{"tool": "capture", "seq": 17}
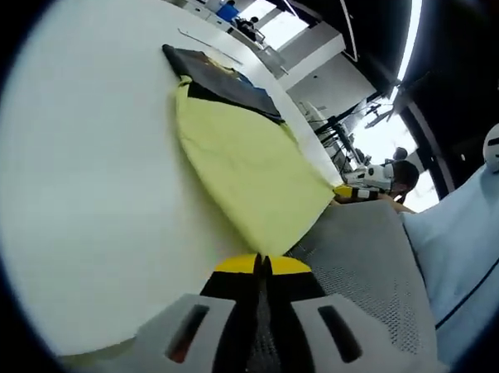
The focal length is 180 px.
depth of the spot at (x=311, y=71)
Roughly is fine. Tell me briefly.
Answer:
372cm, roughly.
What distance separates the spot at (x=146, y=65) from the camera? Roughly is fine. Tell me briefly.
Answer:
Maybe 18cm.
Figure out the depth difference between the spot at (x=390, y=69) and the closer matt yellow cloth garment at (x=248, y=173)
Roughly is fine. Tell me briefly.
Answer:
Looks like 200cm.
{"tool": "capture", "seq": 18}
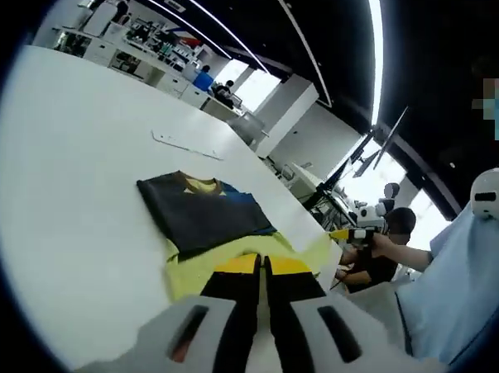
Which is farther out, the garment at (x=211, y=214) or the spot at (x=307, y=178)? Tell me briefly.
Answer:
Probably the spot at (x=307, y=178).
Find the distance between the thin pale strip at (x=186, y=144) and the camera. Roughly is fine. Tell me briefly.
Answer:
Close to 53cm.
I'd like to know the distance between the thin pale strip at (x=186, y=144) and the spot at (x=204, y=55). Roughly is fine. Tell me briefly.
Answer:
Looks like 513cm.
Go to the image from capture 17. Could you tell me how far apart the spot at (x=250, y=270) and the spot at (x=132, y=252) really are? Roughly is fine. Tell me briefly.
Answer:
About 8cm.
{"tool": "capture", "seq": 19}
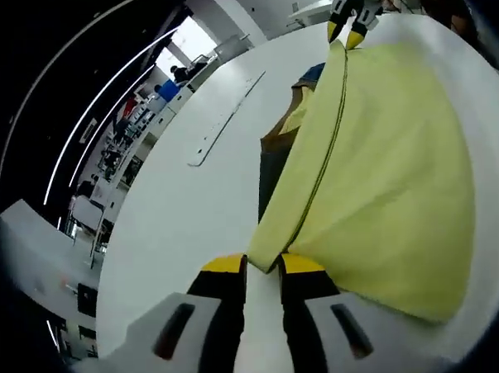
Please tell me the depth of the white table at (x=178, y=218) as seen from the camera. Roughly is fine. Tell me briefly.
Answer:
Approximately 25cm.
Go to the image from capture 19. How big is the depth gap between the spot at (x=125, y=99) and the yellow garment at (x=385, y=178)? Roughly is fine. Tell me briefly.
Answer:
It's 451cm deeper.
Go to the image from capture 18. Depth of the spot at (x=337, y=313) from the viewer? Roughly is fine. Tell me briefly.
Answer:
I'd say 5cm.
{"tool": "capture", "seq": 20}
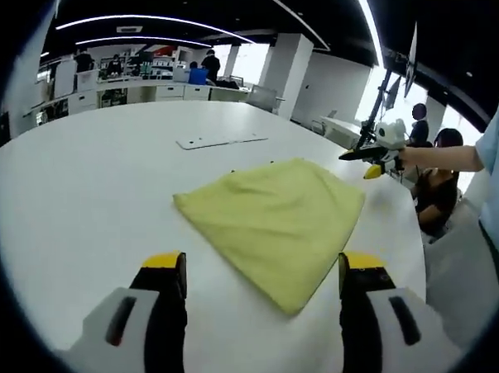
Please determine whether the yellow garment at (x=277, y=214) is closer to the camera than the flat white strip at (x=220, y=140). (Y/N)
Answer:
Y
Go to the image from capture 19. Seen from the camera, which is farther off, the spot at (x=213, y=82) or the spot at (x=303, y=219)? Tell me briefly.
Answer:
That's the spot at (x=213, y=82).
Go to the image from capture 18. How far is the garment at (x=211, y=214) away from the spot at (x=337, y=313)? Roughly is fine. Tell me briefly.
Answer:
Looks like 31cm.
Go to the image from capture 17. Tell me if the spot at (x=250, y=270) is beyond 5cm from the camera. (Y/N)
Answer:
Y
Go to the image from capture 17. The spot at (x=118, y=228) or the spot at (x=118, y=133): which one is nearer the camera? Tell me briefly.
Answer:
Should be the spot at (x=118, y=228).
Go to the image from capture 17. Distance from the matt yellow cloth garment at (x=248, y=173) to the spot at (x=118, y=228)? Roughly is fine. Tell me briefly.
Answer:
Straight line: 15cm.
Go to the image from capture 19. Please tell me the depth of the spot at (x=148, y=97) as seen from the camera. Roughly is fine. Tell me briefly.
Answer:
Looks like 379cm.
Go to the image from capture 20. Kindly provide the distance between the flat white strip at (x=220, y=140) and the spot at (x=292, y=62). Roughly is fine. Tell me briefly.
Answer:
~419cm
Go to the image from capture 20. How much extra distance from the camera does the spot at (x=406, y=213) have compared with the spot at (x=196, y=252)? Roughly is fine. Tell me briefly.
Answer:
19cm.
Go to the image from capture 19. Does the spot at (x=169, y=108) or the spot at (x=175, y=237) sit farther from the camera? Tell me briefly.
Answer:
The spot at (x=169, y=108) is farther.
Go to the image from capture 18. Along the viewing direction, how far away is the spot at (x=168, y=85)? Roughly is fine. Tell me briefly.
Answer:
It's 179cm away.
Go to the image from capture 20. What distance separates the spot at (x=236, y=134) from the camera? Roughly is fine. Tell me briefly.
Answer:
The camera is 51cm from the spot at (x=236, y=134).
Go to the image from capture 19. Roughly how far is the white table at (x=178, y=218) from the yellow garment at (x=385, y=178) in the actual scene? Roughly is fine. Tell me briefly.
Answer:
It comes to 27cm.
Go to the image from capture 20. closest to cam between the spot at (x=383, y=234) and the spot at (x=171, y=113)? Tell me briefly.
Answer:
It's the spot at (x=383, y=234).
